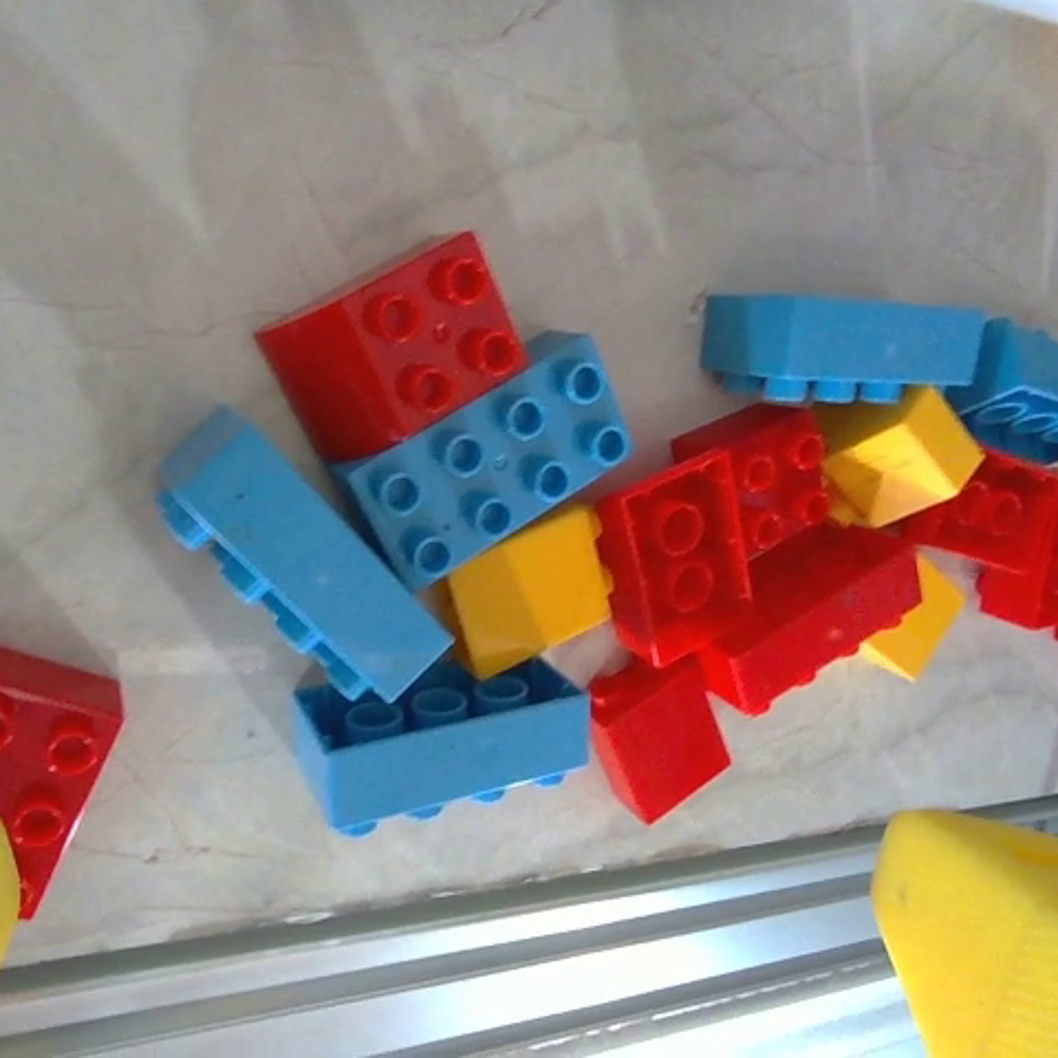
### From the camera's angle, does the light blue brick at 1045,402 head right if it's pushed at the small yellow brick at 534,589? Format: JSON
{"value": "no"}

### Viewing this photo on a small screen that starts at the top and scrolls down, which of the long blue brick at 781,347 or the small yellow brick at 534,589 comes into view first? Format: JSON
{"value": "the long blue brick"}

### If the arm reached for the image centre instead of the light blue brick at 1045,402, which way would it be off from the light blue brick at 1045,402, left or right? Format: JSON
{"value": "left"}

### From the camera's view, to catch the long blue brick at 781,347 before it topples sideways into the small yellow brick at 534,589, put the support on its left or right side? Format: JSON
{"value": "left"}

